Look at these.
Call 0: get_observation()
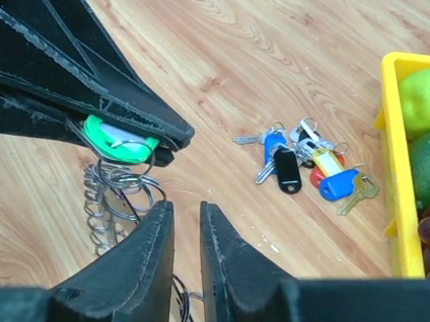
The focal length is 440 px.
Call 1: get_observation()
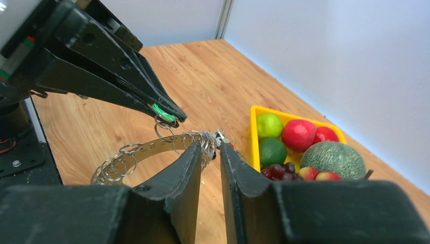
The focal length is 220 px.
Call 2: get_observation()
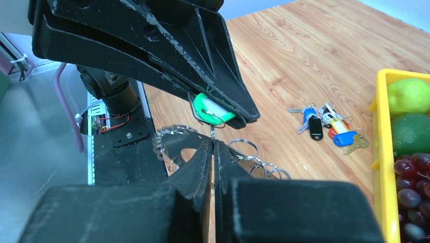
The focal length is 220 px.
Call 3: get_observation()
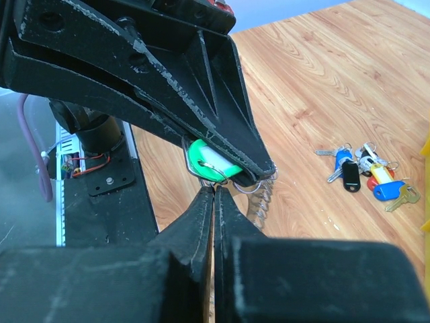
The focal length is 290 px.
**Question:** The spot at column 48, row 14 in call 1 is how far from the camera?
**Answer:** Maybe 12.6 centimetres.

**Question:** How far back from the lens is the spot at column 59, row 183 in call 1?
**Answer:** Approximately 36.0 centimetres.

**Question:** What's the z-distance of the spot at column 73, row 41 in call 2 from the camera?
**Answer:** About 10.6 centimetres from the camera.

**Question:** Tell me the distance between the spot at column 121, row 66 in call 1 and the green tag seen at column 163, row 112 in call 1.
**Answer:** Just about 5.4 centimetres.

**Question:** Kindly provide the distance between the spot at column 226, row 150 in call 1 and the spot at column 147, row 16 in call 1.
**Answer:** 74.6 centimetres

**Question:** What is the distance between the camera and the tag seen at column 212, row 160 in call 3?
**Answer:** I'd say 13.9 centimetres.

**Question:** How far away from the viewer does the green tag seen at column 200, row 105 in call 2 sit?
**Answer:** That's 13.2 centimetres.

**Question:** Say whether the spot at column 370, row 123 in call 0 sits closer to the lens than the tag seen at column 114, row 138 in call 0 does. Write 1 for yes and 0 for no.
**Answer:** 0

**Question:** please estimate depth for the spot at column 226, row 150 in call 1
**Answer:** Somewhere near 11.9 centimetres.

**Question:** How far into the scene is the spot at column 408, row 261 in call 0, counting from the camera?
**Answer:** 30.5 centimetres, roughly.

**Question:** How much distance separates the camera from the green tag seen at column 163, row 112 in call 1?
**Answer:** About 19.3 centimetres from the camera.

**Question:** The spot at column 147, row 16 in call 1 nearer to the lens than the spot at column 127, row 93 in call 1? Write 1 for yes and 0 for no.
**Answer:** 0

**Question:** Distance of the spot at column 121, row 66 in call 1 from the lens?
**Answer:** Around 15.7 centimetres.

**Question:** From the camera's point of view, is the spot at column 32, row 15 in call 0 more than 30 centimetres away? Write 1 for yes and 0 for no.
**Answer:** 0

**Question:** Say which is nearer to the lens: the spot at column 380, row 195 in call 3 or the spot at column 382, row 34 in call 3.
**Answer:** That's the spot at column 380, row 195 in call 3.

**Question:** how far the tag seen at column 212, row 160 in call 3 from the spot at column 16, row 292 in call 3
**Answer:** It's about 11.1 centimetres.

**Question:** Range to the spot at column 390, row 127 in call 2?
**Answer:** Close to 30.9 centimetres.

